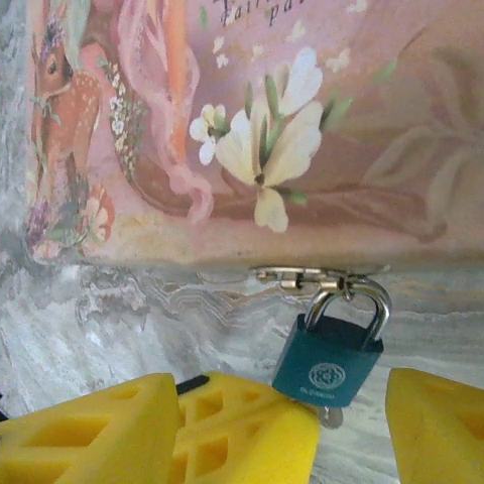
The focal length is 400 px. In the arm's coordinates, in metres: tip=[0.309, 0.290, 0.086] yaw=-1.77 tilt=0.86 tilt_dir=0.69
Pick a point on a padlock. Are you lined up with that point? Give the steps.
Padlock: at (328, 361)
Spot straight below the gripper: (327, 374)
Offset right in the picture ≈ 0.001 m
Offset up in the picture ≈ 0.003 m
Picture right, in the arm's axes = (cos(yaw), sin(yaw)) = (cos(-1.77), sin(-1.77)) = (-0.198, -0.980)
Picture up, in the arm's axes = (-sin(yaw), cos(yaw)) = (0.980, -0.198)
Move = offset right × picture right + offset up × picture up = 0.001 × (-0.198, -0.980) + 0.003 × (0.980, -0.198) = (0.003, -0.002) m
Goal = tip + move = (0.309, 0.290) + (0.003, -0.002) = (0.312, 0.288) m
Distance to move = √(0.003² + (-0.002)²) = 0.004 m
Lined up (within 0.02 m)? 0.004 < 0.02, so yes
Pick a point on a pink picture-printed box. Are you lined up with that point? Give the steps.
Pink picture-printed box: at (357, 131)
Spot straight below the gripper: (327, 374)
Offset right in the picture ≈ 0.031 m
Offset up in the picture ≈ 0.051 m
Picture right, in the arm's axes = (cos(yaw), sin(yaw)) = (cos(-1.77), sin(-1.77)) = (-0.198, -0.980)
Picture up, in the arm's axes = (-sin(yaw), cos(yaw)) = (0.980, -0.198)
Move = offset right × picture right + offset up × picture up = 0.031 × (-0.198, -0.980) + 0.051 × (0.980, -0.198) = (0.044, -0.040) m
Goal = tip + move = (0.309, 0.290) + (0.044, -0.040) = (0.353, 0.250) m
Distance to move = √(0.044² + (-0.040)²) = 0.059 m
Lined up (within 0.02 m)? 0.059 ≥ 0.02, so no
